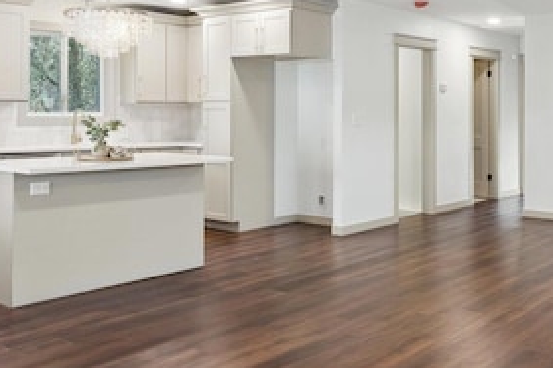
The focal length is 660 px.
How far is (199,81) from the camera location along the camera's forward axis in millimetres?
7659

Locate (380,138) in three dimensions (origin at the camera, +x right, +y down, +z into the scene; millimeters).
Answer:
(1157, -498, 7148)

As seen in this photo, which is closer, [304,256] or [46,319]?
[46,319]

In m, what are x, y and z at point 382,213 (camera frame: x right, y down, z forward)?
(1.19, 0.32, 7.27)

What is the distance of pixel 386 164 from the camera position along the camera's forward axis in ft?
23.8

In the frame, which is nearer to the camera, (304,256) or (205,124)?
(304,256)

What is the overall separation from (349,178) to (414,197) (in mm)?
1796

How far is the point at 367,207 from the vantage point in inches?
278

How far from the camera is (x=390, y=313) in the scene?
13.8 ft

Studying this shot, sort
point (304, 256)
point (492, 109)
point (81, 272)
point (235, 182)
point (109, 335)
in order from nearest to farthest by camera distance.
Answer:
1. point (109, 335)
2. point (81, 272)
3. point (304, 256)
4. point (235, 182)
5. point (492, 109)

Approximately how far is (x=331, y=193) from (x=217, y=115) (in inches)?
59.4

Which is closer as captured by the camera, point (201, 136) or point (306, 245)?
point (306, 245)

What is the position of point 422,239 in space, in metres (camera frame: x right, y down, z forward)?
(1.47, 0.55, 6.55)

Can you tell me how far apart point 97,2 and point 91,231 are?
3170mm

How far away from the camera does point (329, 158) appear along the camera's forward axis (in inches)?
288

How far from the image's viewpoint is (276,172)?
7.51 metres

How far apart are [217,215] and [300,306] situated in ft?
9.84

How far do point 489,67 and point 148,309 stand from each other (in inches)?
249

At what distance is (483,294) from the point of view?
454cm

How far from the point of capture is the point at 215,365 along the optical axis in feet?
11.6

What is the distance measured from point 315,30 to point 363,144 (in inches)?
51.6

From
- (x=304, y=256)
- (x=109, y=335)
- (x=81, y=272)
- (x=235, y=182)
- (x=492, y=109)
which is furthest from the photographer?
(x=492, y=109)

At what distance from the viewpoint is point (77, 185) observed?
483 cm
